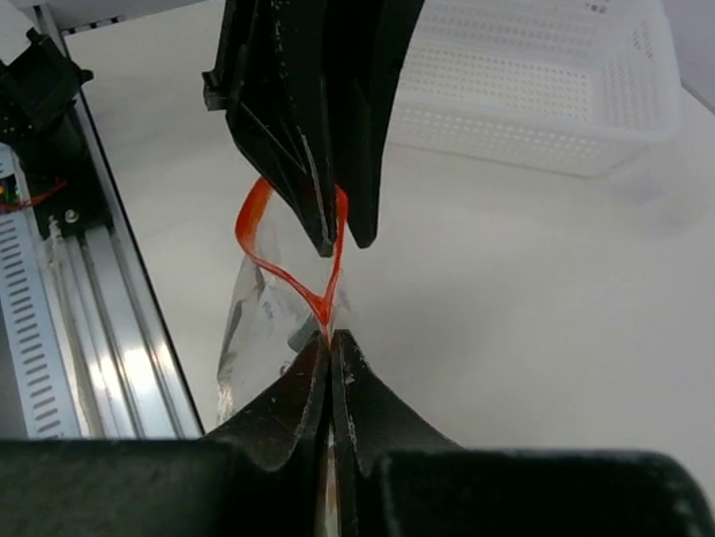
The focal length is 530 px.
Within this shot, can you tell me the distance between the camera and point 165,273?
0.51m

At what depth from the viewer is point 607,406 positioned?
0.47 metres

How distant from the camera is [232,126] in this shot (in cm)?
24.7

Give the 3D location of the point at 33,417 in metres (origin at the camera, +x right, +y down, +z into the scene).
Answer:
(-0.270, 0.124, 0.429)

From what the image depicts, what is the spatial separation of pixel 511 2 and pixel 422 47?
0.12 m

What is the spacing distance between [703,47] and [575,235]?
0.34 m

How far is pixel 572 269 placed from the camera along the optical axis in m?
0.54

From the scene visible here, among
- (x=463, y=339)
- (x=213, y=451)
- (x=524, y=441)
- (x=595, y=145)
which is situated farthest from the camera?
(x=595, y=145)

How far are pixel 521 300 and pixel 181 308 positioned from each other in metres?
0.33

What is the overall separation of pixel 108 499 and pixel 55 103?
540mm

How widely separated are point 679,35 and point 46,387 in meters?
0.84

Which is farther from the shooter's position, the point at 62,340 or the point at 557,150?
the point at 557,150

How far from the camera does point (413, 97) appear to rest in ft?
1.69

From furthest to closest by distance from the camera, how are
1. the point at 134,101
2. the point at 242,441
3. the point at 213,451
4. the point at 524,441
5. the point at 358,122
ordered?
the point at 134,101, the point at 524,441, the point at 358,122, the point at 242,441, the point at 213,451

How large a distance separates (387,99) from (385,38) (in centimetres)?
2.6

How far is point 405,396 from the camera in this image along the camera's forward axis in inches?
18.20

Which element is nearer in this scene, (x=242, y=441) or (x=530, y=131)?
(x=242, y=441)

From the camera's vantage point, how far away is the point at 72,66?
483 mm

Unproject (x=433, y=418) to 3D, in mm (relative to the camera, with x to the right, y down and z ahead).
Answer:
(65, 129, 453)

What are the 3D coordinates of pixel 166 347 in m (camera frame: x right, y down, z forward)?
(-0.171, 0.071, 0.469)

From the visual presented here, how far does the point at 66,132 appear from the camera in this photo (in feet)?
1.71

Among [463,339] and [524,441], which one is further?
[463,339]

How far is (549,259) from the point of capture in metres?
0.55
